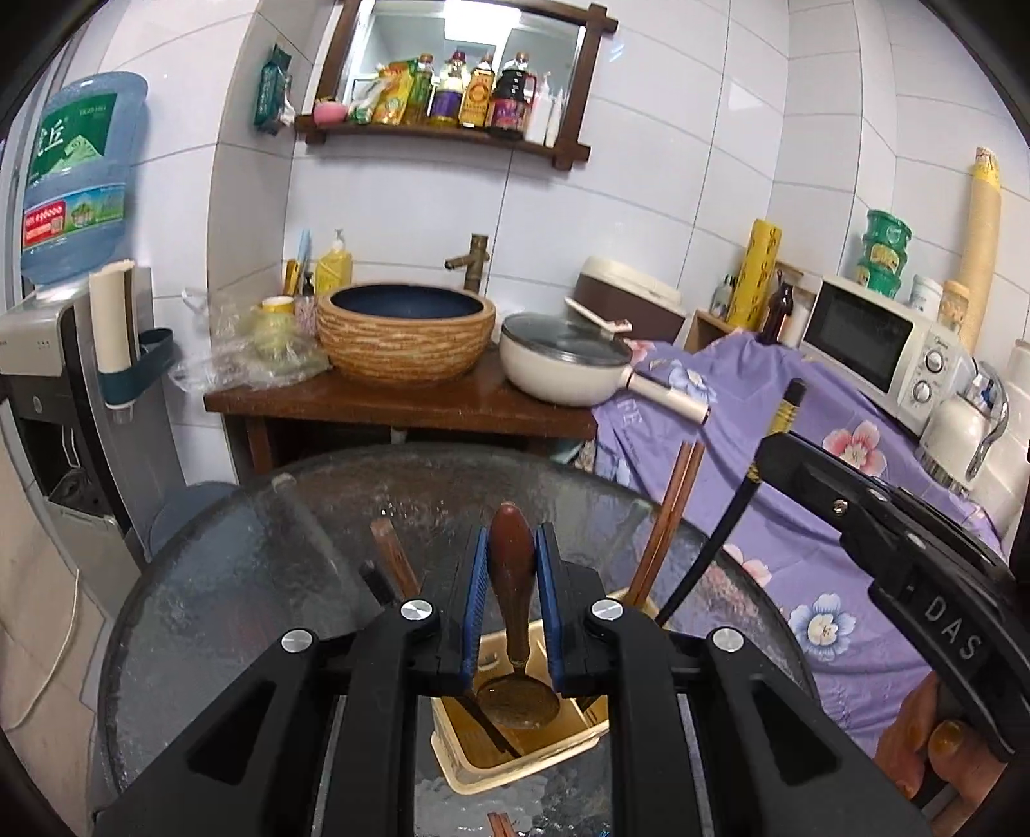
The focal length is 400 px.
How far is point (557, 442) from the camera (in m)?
0.809
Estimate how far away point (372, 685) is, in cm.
5.6
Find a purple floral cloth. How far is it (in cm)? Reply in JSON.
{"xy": [745, 373], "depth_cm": 91.7}
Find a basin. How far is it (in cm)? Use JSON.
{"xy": [398, 335], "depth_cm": 65.3}
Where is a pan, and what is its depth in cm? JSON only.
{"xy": [566, 364], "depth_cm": 72.1}
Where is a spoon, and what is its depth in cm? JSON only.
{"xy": [516, 702], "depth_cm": 13.4}
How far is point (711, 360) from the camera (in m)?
0.996
